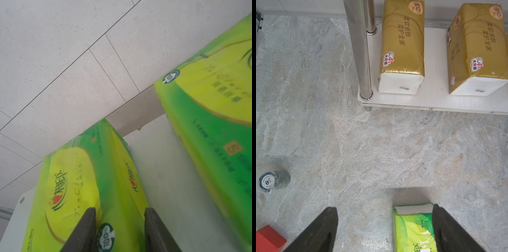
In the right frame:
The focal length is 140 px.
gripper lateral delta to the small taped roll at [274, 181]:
229mm left
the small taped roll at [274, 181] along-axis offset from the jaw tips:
154mm
